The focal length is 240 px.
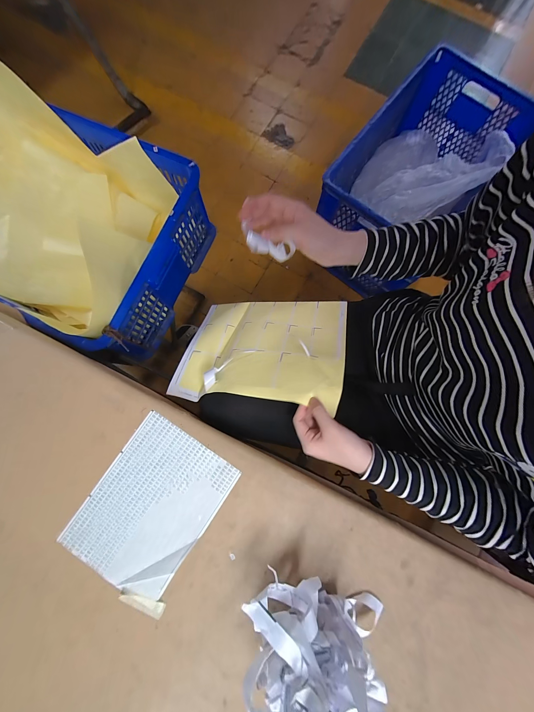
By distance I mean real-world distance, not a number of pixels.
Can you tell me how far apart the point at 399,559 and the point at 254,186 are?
1.568 metres

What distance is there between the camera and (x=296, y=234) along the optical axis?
336mm

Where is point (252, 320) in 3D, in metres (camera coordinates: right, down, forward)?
(-0.029, -0.074, 0.512)

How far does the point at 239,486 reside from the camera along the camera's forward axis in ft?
1.110

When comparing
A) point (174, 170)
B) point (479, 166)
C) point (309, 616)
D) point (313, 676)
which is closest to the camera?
point (313, 676)

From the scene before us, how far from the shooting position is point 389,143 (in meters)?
1.064

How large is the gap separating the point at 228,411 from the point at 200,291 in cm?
88.3

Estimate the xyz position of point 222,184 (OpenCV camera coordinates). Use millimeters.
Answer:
(-228, -880, 1253)

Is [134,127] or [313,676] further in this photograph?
[134,127]

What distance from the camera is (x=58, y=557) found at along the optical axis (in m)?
0.328

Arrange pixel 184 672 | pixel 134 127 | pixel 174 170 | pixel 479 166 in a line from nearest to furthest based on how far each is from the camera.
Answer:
pixel 184 672 → pixel 174 170 → pixel 479 166 → pixel 134 127

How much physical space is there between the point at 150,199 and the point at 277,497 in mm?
677

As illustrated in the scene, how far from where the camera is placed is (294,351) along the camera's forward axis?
1.424 feet

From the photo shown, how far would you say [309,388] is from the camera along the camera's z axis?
38.2cm

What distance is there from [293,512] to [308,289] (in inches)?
40.26

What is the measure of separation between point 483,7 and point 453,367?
2.638 metres

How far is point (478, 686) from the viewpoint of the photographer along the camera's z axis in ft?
1.007

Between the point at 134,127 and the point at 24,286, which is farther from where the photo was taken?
the point at 134,127

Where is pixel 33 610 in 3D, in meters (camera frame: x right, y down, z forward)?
(-0.296, 0.323, 0.310)

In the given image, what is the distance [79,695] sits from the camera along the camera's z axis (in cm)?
29.5

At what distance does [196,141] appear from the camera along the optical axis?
52.24 inches

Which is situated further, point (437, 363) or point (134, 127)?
point (134, 127)

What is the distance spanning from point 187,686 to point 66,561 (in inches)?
8.60
